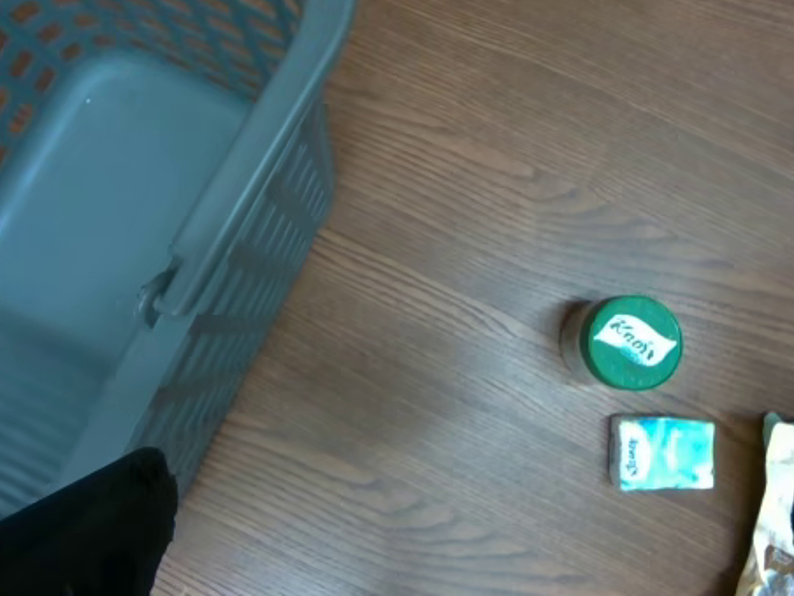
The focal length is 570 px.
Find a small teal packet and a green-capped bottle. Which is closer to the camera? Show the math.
Small teal packet: at (661, 447), depth ≈ 43.5 cm
Green-capped bottle: at (622, 338), depth ≈ 38.6 cm
Depths: 38.6 < 43.5
Closer: green-capped bottle
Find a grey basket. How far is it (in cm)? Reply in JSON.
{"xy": [111, 162], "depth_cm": 44.5}
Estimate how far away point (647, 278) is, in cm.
47.8
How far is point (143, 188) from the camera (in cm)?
44.5
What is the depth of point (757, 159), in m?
0.494
